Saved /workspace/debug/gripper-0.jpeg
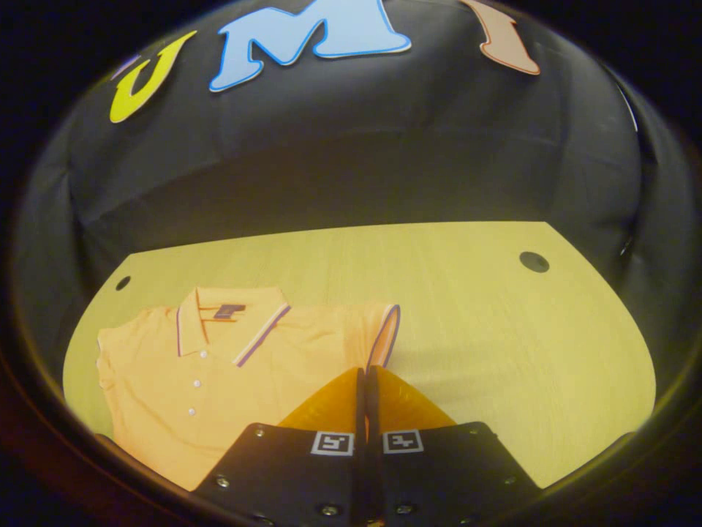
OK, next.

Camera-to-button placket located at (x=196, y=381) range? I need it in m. About 0.186 metres from the camera.
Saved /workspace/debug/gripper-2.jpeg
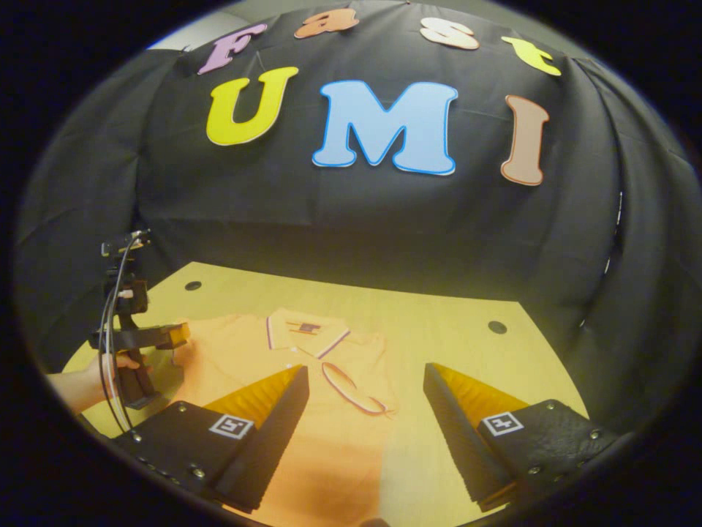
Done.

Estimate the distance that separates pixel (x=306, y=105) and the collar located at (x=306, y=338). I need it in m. That's roughly 0.651 metres.
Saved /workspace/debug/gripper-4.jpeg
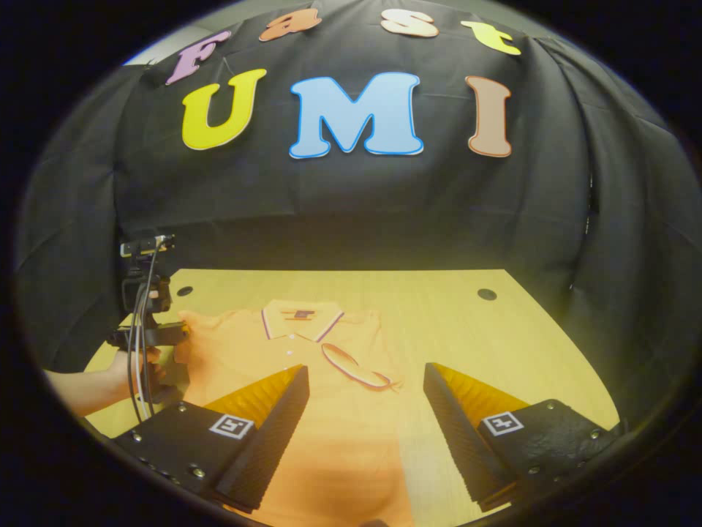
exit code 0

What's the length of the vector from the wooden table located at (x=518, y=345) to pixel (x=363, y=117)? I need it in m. Straight line: 0.691 metres.
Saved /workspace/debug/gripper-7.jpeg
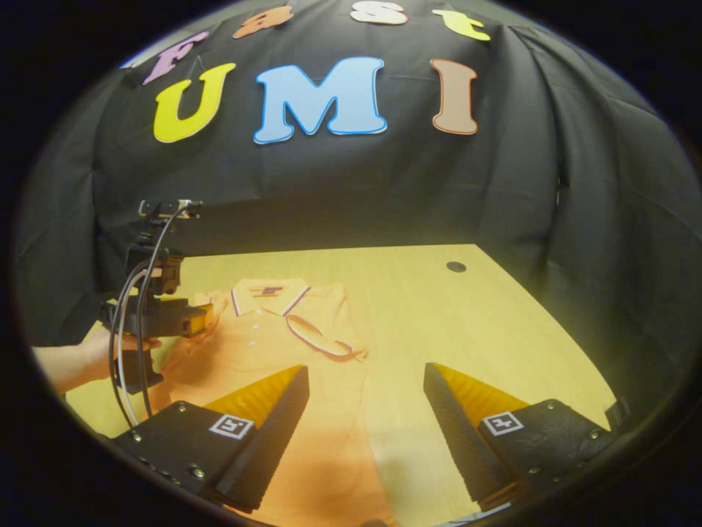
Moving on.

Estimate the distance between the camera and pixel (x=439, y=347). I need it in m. Depth: 0.336 metres.
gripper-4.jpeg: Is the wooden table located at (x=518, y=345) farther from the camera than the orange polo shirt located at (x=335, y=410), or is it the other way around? My answer is the wooden table.
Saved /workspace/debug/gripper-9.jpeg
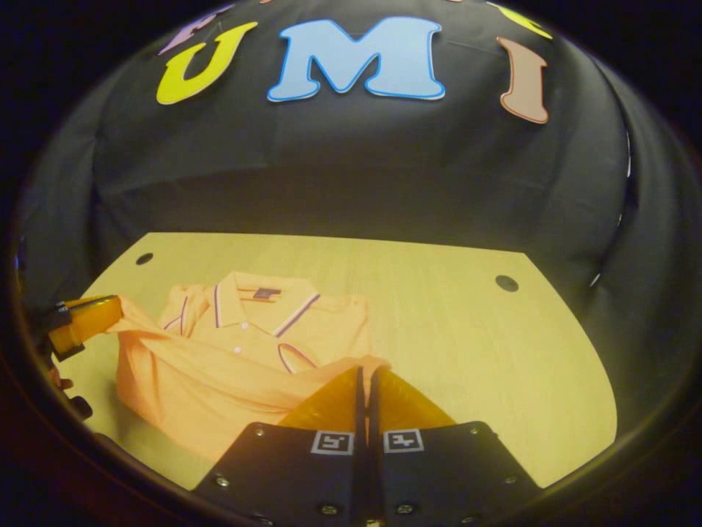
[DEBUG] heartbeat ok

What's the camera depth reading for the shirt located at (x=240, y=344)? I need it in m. Roughly 0.271 metres from the viewpoint.
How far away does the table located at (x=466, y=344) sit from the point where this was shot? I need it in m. Roughly 0.282 metres.
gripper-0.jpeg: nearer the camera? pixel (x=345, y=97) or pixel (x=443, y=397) Pixel (x=443, y=397) is closest.
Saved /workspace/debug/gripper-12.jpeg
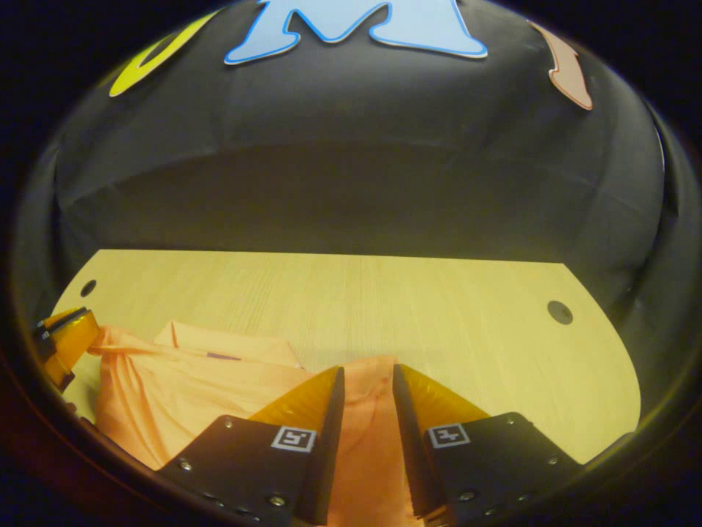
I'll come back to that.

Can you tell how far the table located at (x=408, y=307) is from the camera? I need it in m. Close to 0.263 metres.
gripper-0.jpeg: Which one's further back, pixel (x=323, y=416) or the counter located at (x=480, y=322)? The counter located at (x=480, y=322), I'd say.
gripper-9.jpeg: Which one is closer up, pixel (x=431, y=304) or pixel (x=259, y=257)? Pixel (x=431, y=304) is nearer.
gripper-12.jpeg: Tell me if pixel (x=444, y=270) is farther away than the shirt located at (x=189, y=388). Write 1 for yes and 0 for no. 1
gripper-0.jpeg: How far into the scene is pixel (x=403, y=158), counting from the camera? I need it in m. Depth: 0.334 metres.
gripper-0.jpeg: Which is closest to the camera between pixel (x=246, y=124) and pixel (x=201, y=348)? Pixel (x=201, y=348), I think.
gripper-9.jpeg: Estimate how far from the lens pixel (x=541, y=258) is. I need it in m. Approximately 0.473 metres.
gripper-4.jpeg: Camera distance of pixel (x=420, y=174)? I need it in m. 0.540 metres from the camera.
